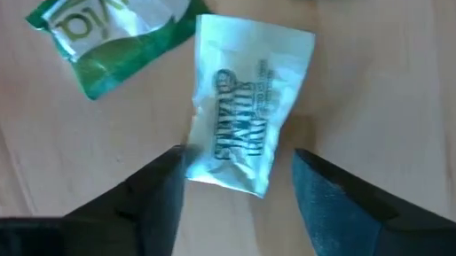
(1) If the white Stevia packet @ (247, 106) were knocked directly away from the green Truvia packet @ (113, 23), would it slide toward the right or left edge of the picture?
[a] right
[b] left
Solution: a
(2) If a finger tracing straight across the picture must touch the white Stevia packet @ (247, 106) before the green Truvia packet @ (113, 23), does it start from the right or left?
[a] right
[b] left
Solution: a
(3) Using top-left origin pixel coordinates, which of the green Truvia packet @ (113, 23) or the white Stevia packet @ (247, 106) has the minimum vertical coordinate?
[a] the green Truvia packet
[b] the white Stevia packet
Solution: a
